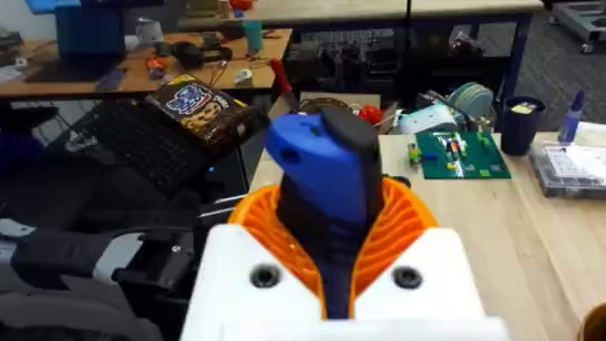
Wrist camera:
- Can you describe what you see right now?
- Your gripper, with orange fingers, is holding a blue and black object in front of a light wooden table with assorted items on it, with cluttered desks and a snack bag in the background.
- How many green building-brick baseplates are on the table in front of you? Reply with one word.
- One
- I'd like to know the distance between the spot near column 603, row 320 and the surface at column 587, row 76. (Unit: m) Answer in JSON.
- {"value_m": 3.27}
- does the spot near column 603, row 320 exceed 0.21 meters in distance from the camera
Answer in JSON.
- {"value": true}
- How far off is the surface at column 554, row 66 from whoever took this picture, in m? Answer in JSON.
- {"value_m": 3.19}
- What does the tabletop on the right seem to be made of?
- Light-coloured wood or wood laminate
